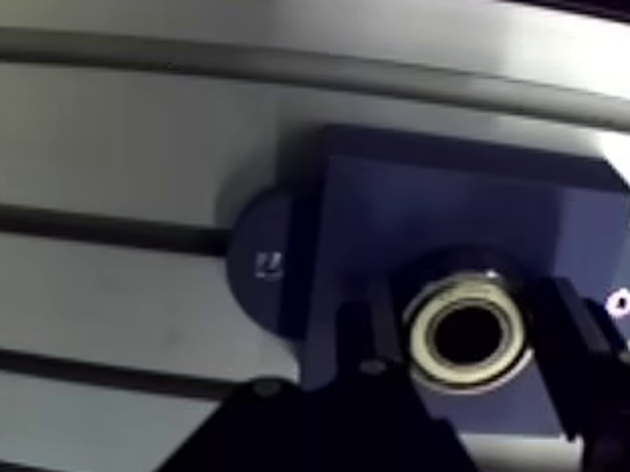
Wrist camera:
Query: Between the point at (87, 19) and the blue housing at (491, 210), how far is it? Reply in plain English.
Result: As the crow flies, the blue housing at (491, 210) to the point at (87, 19) is 10.8 centimetres.
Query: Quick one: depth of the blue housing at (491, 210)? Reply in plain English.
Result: From the lens, the blue housing at (491, 210) is about 17.5 centimetres away.
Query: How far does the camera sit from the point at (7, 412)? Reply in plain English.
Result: The depth at the point at (7, 412) is 23.8 centimetres.
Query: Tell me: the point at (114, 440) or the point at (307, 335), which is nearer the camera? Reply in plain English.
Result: Depth-wise, of the point at (114, 440) and the point at (307, 335), the nearer is the point at (307, 335).
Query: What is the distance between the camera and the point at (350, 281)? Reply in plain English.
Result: Looking through the camera, the point at (350, 281) is about 18.3 centimetres away.
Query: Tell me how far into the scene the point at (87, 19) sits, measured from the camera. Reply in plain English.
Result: The point at (87, 19) sits 18.1 centimetres from the camera.
